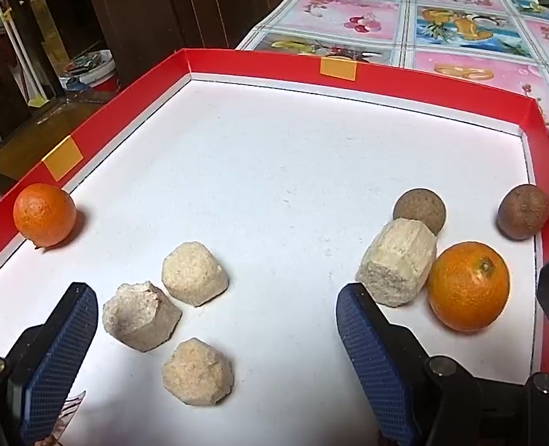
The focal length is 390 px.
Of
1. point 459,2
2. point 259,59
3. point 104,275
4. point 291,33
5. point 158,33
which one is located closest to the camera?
point 104,275

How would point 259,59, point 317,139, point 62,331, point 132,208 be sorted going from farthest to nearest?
point 259,59, point 317,139, point 132,208, point 62,331

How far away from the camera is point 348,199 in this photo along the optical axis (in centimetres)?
18.5

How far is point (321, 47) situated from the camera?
32.5 centimetres

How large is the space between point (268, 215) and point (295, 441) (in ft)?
0.34

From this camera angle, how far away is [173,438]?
4.52 inches

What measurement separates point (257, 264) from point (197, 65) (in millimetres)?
188

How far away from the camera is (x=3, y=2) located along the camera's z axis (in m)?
1.29

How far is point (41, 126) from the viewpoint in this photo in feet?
2.87

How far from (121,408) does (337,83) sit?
0.731 feet

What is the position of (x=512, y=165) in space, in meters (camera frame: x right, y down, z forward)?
(0.137, -0.028, 0.191)

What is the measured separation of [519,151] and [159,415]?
0.23 meters

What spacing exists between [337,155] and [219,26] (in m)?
1.38

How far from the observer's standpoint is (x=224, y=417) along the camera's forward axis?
0.12 m

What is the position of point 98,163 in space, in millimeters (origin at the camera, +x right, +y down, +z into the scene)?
(-110, -36, 224)

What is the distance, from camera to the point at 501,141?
205mm

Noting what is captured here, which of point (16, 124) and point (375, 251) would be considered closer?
point (375, 251)

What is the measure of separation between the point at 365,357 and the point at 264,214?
9.8cm

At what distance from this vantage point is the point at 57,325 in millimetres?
85

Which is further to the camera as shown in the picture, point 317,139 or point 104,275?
point 317,139

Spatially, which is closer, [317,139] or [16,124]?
[317,139]

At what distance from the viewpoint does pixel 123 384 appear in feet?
0.42

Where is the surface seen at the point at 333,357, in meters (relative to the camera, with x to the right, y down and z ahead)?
(0.022, 0.047, 0.131)
